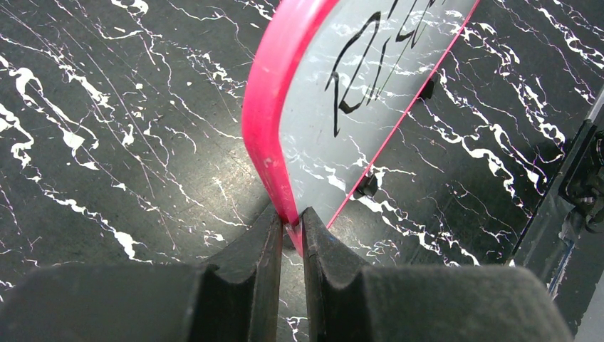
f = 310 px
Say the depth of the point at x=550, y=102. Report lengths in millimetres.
The depth is 428 millimeters.
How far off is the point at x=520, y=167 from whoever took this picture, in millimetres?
Somewhere near 398 millimeters.
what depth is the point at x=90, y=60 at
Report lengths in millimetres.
I'd estimate 303 millimeters.
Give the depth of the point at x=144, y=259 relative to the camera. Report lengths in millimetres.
About 284 millimeters.
